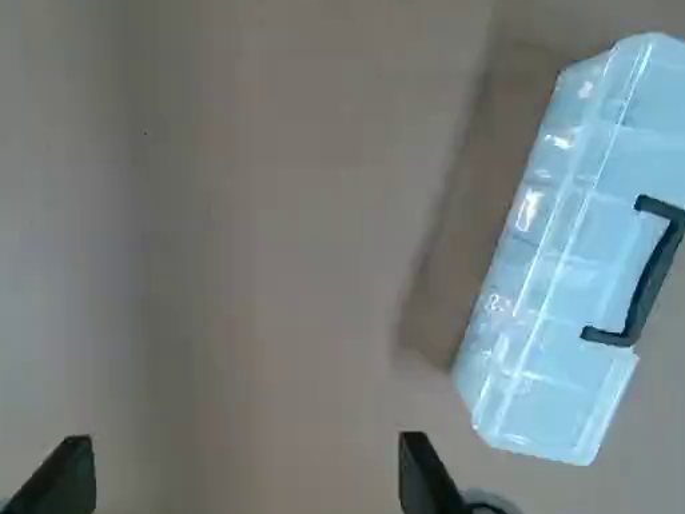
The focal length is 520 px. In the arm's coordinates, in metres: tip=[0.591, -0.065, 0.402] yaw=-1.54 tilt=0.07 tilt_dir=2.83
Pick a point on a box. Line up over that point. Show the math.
Box: at (589, 246)
Where the gripper would land: (281, 238)
Error right in the picture: about 0.277 m
Error up in the picture: about 0.001 m
Picture right, in the arm's axes = (cos(yaw), sin(yaw)) = (cos(-1.54), sin(-1.54)) = (0.031, -1.000)
Picture up, in the arm's axes = (-sin(yaw), cos(yaw)) = (1.000, 0.031)
Move = error right * picture right + error up * picture up = 0.277 * (0.031, -1.000) + 0.001 * (1.000, 0.031) = (0.010, -0.277) m
Goal = tip + move = (0.591, -0.065) + (0.010, -0.277) = (0.601, -0.342) m
Length of the move = sqrt(0.010^2 + (-0.277)^2) = 0.277 m
Lined up before moving (within 0.02 m)? 0.277 >= 0.02, so no
